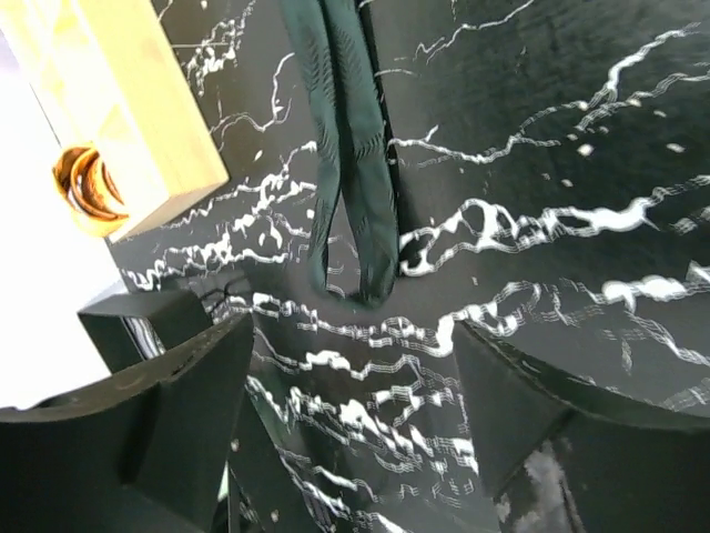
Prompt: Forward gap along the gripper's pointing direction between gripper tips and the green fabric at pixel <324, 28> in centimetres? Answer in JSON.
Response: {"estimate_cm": 16.5}

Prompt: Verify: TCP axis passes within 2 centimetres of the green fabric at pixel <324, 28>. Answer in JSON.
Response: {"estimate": false}

